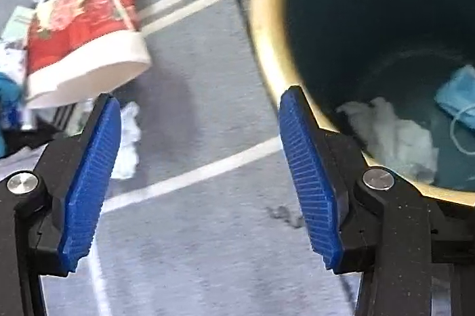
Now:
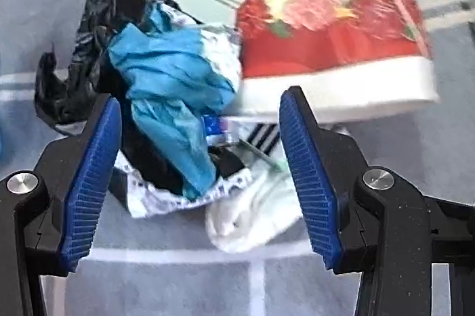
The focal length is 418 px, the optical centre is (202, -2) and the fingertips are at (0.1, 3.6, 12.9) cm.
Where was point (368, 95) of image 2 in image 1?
[86, 67]
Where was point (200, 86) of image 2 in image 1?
out of view
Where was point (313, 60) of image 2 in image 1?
[60, 51]
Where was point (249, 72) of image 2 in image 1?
[30, 69]
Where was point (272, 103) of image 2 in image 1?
[43, 87]
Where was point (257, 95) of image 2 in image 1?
[35, 84]
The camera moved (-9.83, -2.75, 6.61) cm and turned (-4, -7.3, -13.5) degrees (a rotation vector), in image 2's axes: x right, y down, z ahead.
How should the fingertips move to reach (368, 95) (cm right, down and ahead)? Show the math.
In image 1: (86, 67)
Lens distortion: too large to triangulate
Depth ~ 14.4 cm
Right of the camera ~ 6.2 cm
Down from the camera ~ 3.6 cm
Offset = (right, down, depth) - fingertips = (6.2, 3.6, 14.4) - (0.1, 3.6, 12.9) = (6.1, 0.0, 1.5) cm
Between the fingers? no
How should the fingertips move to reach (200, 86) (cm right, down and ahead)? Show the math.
In image 1: out of view, so can't triangulate
Depth ~ 15.1 cm
Right of the camera = (x - centre x) * depth / focal length = (200 - 202) * 15.1 / 418 = -0.1 cm
Down from the camera = (y - centre y) * depth / focal length = (86 - (-2)) * 15.1 / 418 = 3.2 cm
Offset = (right, down, depth) - fingertips = (-0.1, 3.2, 15.1) - (0.1, 3.6, 12.9) = (-0.2, -0.4, 2.2) cm
Between the fingers? no
